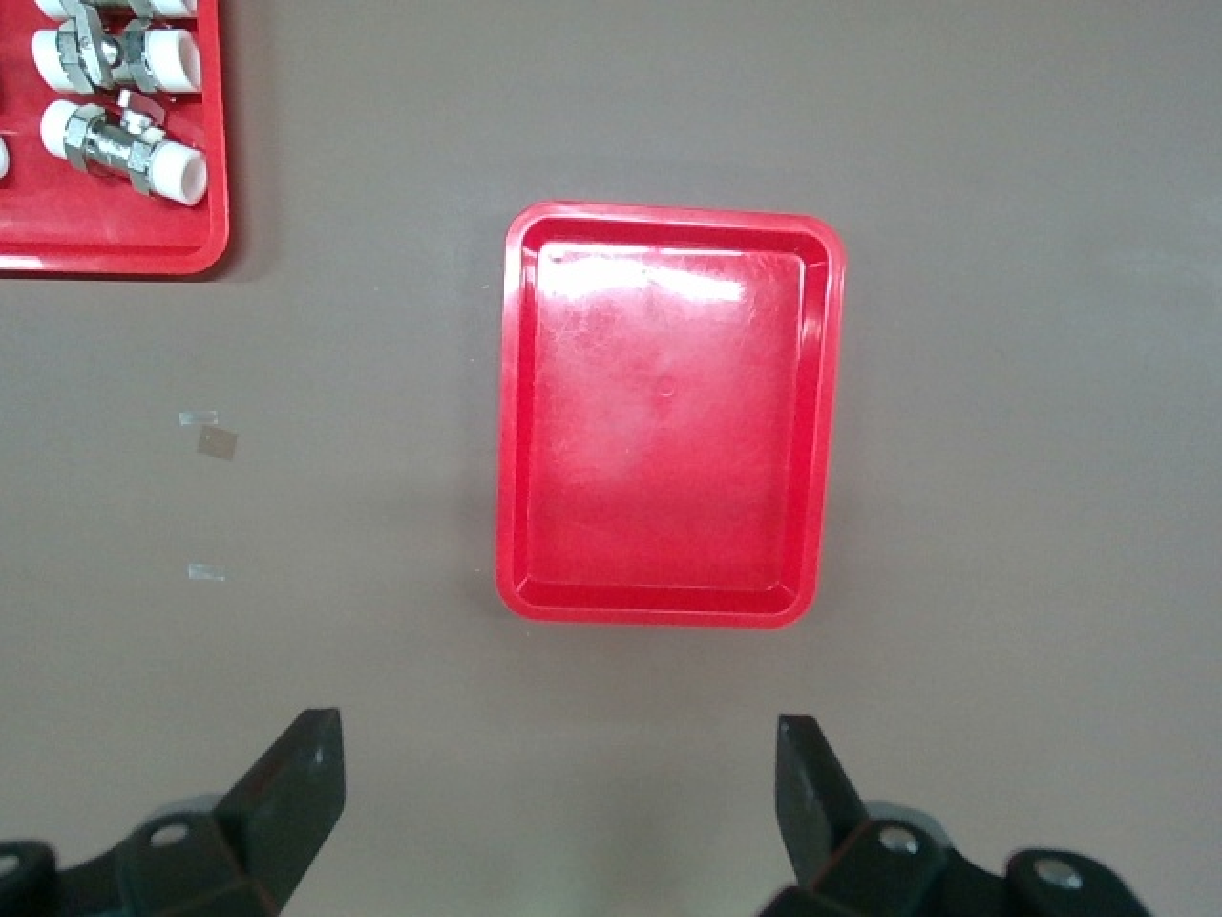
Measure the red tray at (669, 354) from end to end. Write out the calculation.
Actual size: about 32.8 cm
Endpoints: (657, 623), (677, 211)
Size in the image = sqrt((677 - 657)^2 + (623 - 211)^2) = 412 px
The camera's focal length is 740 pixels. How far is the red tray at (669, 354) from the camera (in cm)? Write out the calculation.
Distance = focal length * actual size / size in the image = 740 * 32.8 / 412 = 58.9 cm
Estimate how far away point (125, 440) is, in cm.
60.8
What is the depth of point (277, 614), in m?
0.633
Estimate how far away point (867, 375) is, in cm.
61.5
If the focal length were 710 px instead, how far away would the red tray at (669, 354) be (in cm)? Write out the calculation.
Distance = focal length * actual size / size in the image = 710 * 32.8 / 412 = 56.5 cm
